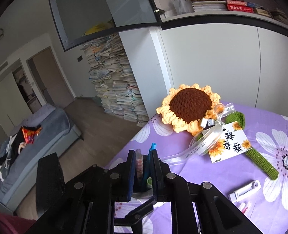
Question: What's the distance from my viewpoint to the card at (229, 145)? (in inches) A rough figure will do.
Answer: 8

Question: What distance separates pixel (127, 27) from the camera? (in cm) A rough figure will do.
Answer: 38

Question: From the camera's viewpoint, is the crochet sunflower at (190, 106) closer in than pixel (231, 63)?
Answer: Yes.

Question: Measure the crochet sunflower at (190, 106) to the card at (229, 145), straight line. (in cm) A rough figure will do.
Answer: 15

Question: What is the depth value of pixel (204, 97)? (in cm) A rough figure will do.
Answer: 31

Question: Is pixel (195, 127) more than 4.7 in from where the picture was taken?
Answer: Yes.

